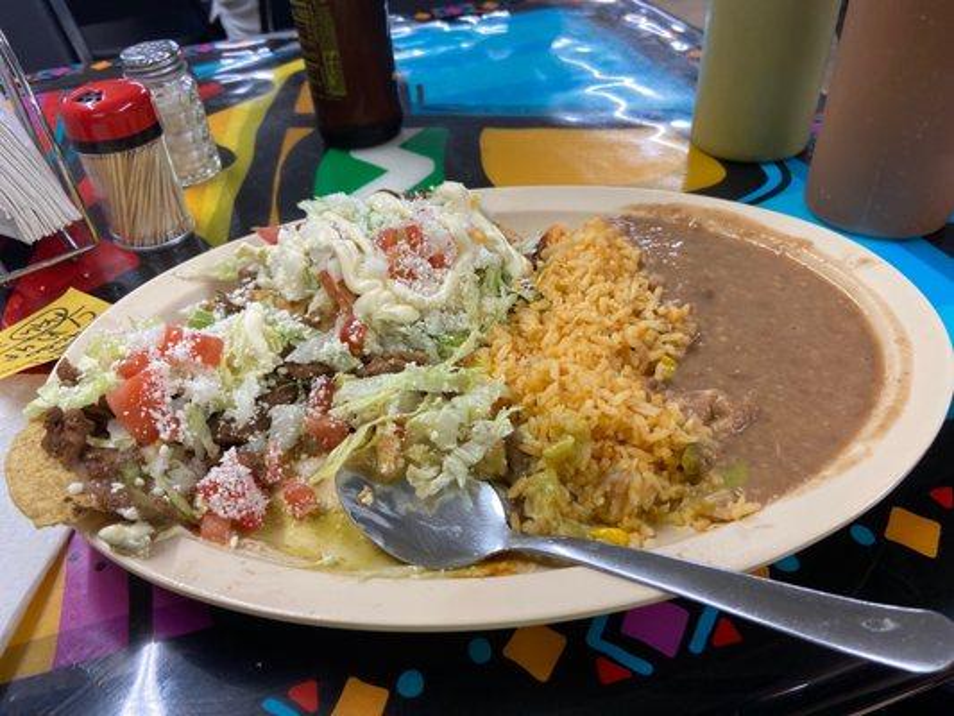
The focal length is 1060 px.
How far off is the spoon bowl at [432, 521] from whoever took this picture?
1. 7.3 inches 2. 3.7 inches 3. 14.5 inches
3. 14.5 inches
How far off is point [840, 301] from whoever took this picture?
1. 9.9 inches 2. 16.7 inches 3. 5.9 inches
2. 16.7 inches
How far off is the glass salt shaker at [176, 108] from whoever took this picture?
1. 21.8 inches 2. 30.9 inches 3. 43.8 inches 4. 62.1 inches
1. 21.8 inches
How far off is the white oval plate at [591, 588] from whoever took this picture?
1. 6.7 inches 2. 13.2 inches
2. 13.2 inches
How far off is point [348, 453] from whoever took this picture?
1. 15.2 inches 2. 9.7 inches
1. 15.2 inches
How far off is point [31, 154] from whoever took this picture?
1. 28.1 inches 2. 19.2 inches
2. 19.2 inches
